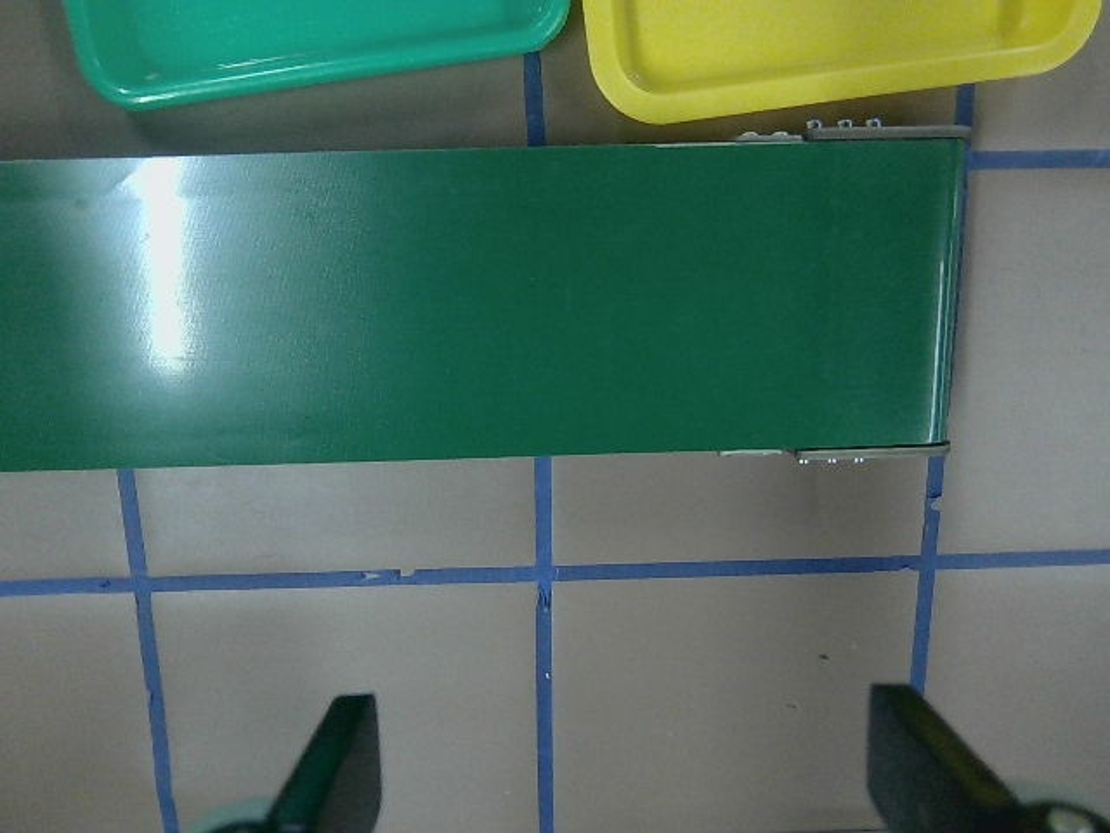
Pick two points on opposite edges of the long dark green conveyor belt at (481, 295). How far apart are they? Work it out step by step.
True span ~ 14.7 cm
Edge pixels: (477, 149), (486, 454)
Apparent span = sqrt((486 - 477)**2 + (454 - 149)**2) = 305 px
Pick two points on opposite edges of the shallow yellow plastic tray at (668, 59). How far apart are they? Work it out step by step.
True span ~ 24.3 cm
Edge pixels: (590, 61), (1062, 61)
Apparent span = 1062 - 590 = 472 px
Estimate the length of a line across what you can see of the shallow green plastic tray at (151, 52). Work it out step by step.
True span ~ 21.8 cm
Edge pixels: (78, 54), (510, 54)
Apparent span = 510 - 78 = 432 px
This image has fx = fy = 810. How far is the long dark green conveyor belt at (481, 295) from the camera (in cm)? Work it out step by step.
Distance from the camera = focal length * true span / apparent span = 810 * 14.7 / 305 = 39.0 cm
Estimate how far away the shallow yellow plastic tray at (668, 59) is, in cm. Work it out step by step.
Distance from the camera = focal length * true span / apparent span = 810 * 24.3 / 472 = 41.7 cm
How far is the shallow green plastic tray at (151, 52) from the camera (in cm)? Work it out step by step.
Distance from the camera = focal length * true span / apparent span = 810 * 21.8 / 432 = 40.9 cm
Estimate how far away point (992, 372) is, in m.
0.475
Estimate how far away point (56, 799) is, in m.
0.523
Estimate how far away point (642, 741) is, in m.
0.522
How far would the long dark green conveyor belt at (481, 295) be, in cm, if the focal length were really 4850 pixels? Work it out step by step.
Distance from the camera = focal length * true span / apparent span = 4850 * 14.7 / 305 = 233.8 cm
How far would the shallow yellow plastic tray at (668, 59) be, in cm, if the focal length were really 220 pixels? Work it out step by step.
Distance from the camera = focal length * true span / apparent span = 220 * 24.3 / 472 = 11.3 cm
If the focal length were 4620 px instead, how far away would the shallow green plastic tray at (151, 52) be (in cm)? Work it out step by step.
Distance from the camera = focal length * true span / apparent span = 4620 * 21.8 / 432 = 233.1 cm
